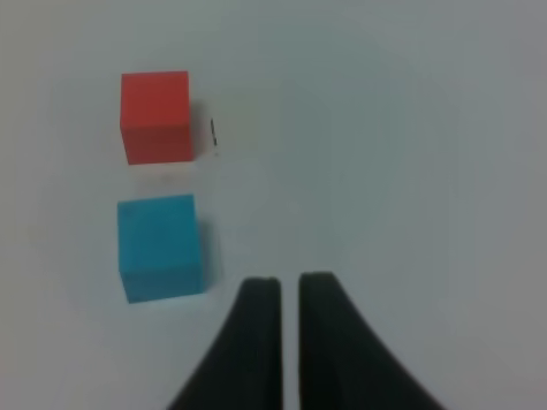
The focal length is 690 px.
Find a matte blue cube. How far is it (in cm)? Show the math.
Location: (159, 248)
Edge pixels: (153, 199), (164, 298)
Apparent size = √((164 - 153)² + (298 - 199)²) = 100 px
Real size ≈ 5.1 cm
Distance from the camera = focal length · real size / apparent size = 690 · 5.1 / 100 = 35.2 cm
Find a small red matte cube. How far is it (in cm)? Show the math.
Location: (154, 105)
Edge pixels: (152, 73), (158, 163)
Apparent size = √((158 - 152)² + (163 - 73)²) = 90 px
Real size ≈ 5.3 cm
Distance from the camera = focal length · real size / apparent size = 690 · 5.3 / 90 = 40.6 cm
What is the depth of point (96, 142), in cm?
42.8
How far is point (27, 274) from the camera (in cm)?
37.3
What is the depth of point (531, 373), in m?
0.342
